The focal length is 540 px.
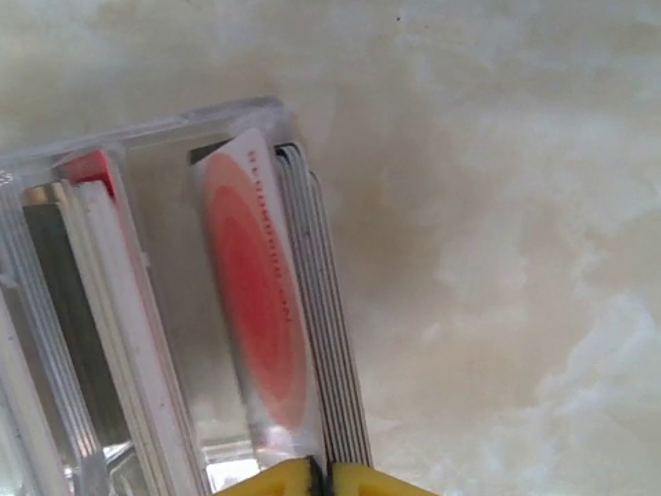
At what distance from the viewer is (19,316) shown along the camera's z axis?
115 mm

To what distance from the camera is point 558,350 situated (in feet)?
0.560

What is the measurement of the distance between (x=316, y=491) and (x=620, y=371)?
0.134m

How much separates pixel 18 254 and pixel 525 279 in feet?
0.449

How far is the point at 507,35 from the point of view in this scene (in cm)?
15.3

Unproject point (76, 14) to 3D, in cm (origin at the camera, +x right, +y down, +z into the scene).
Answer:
(-7.0, -6.4, 15.1)

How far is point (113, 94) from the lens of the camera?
0.508ft

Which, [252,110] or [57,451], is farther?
[252,110]

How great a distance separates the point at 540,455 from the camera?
17.8cm

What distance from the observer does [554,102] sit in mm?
156

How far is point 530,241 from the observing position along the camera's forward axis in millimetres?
164

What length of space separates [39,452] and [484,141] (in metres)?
0.140

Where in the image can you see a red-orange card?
(254, 279)

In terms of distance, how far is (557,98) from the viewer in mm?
156

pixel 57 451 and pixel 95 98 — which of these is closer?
pixel 57 451

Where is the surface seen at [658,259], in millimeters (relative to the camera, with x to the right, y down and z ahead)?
(100, 4, 165)

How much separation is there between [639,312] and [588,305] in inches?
0.65

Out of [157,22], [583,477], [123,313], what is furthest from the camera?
[583,477]
